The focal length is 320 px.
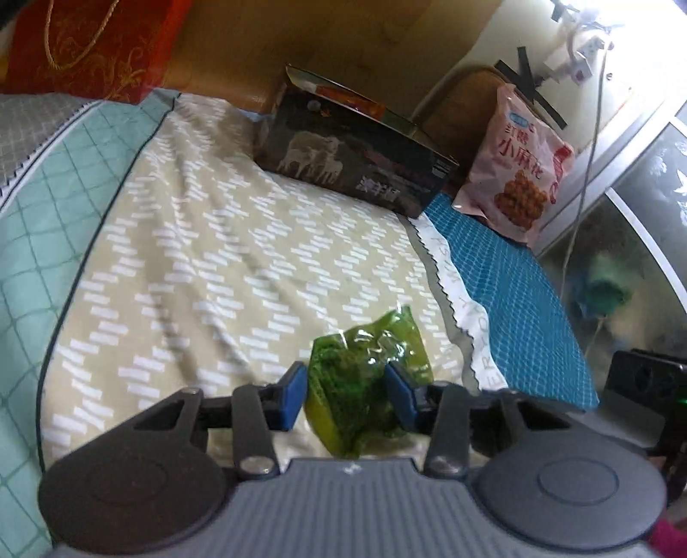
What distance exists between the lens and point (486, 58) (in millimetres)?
368

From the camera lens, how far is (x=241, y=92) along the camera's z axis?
1.155ft

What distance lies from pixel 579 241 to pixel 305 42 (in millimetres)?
692

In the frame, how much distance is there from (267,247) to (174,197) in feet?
0.256

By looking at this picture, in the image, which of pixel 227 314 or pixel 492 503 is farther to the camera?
pixel 227 314

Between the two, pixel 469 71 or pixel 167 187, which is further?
pixel 469 71

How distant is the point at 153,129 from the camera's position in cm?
22.3

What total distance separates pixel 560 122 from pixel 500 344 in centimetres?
51.5

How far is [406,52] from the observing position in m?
0.344

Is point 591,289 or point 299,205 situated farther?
point 591,289

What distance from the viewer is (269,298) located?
0.617 feet

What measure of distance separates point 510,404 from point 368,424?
7.1 centimetres

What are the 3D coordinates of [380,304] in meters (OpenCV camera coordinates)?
(0.021, 0.008, 0.238)

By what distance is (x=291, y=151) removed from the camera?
0.265 metres

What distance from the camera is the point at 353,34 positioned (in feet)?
1.039

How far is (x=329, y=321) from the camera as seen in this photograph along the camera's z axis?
0.203 m

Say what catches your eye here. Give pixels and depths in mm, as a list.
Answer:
- open black cardboard box [352,164]: 292 mm
- beige zigzag-patterned bedspread [206,241]: 185 mm

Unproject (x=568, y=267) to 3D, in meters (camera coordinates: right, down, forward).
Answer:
(0.512, -0.065, 0.631)
